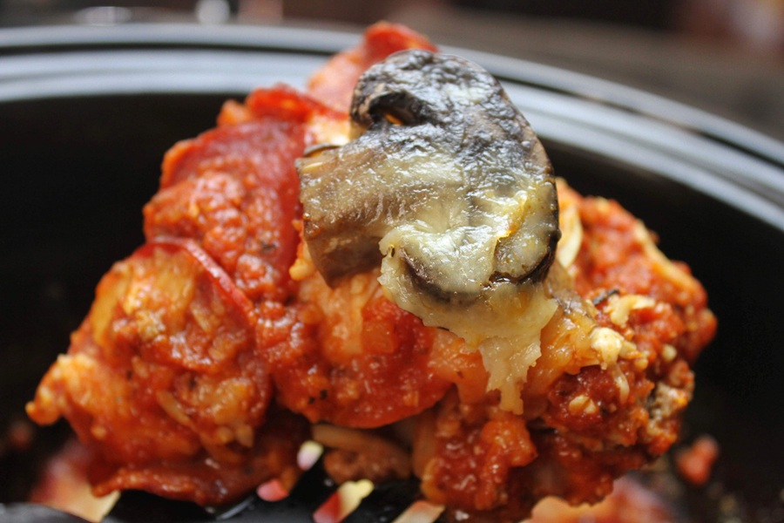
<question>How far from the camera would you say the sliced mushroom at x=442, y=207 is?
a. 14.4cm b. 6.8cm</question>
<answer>a</answer>
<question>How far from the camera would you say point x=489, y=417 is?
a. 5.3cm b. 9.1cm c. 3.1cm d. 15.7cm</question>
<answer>d</answer>
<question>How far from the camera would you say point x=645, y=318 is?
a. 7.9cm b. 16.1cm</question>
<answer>b</answer>
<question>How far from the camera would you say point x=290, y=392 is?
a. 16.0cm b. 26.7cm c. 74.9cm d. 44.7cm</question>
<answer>a</answer>
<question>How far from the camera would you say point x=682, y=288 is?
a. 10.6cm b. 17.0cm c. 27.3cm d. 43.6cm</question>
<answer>b</answer>
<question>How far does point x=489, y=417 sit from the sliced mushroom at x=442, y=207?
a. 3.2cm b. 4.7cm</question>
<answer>a</answer>
